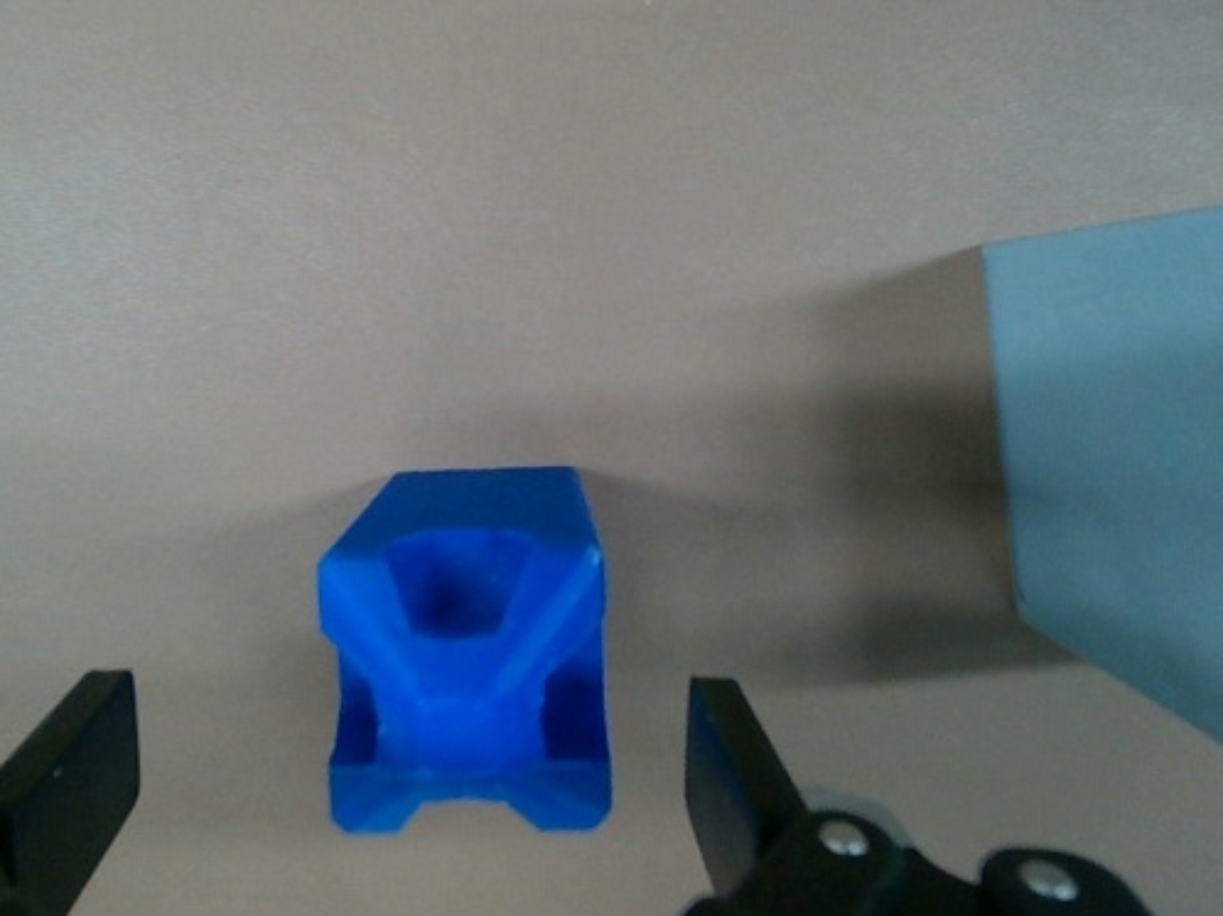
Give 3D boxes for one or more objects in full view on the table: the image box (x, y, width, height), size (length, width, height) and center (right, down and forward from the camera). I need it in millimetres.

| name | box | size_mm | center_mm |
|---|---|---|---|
| blue plastic block | [319, 467, 293, 366] | [44, 43, 87] | [-26, 28, 184] |

